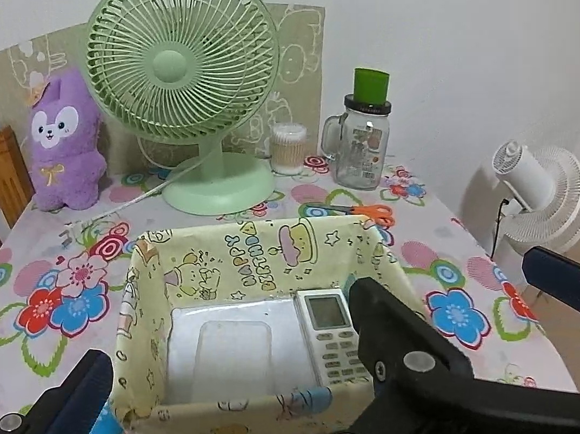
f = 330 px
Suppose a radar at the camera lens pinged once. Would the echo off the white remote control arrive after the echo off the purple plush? no
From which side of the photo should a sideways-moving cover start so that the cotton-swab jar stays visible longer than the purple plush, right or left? left
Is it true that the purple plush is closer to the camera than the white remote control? no
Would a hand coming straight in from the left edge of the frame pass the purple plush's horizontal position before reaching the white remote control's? yes
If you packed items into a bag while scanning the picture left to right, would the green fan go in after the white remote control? no
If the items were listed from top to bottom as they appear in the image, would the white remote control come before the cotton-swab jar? no
